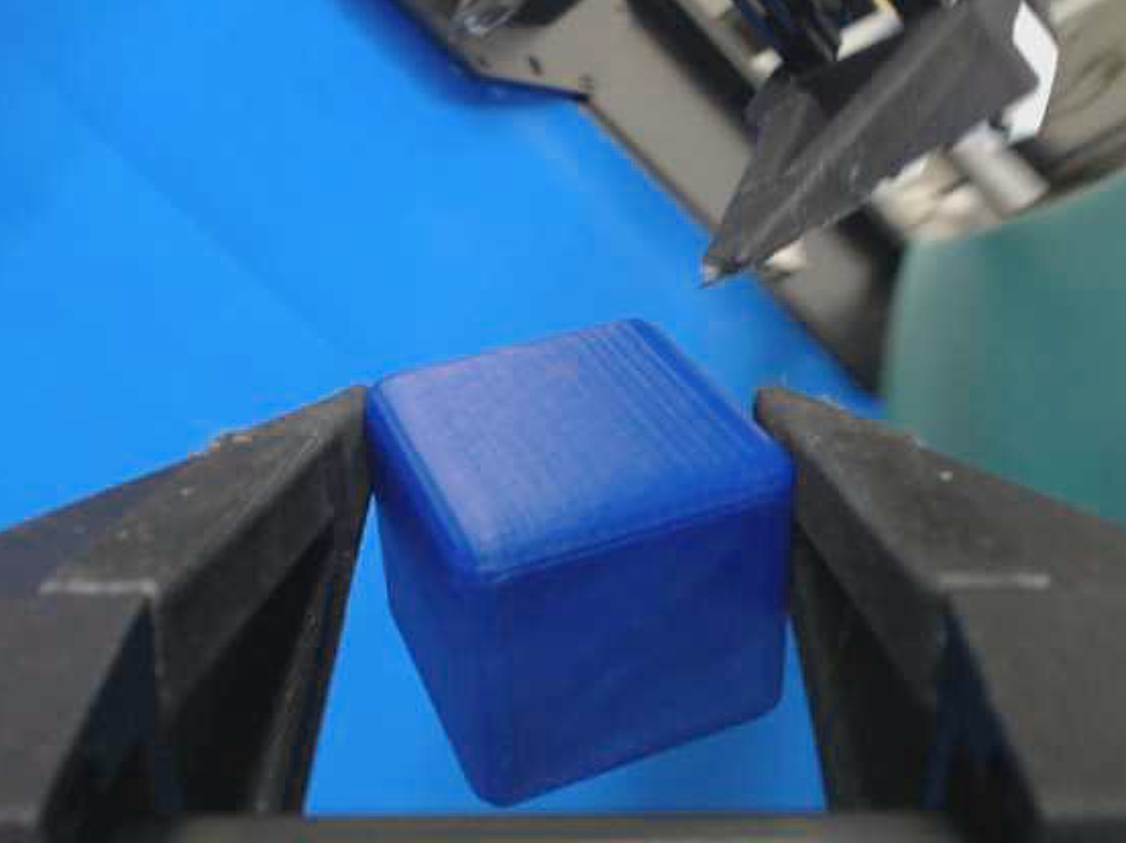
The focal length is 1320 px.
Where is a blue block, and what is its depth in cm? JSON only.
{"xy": [585, 512], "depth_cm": 12.7}
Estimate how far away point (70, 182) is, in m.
0.454
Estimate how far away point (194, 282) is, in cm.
48.1
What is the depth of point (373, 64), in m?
0.592
